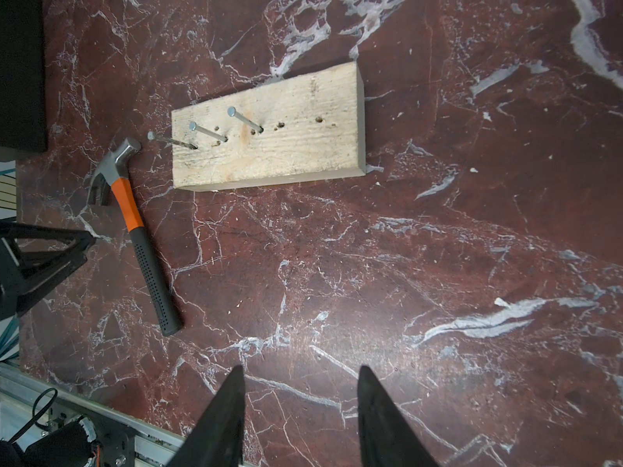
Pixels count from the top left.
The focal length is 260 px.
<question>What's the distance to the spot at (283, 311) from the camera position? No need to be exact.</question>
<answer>Close to 282 mm.</answer>
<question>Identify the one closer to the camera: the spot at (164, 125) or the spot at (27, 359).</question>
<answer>The spot at (164, 125), I think.</answer>
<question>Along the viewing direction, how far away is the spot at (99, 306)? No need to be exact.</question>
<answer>It's about 389 mm away.</answer>
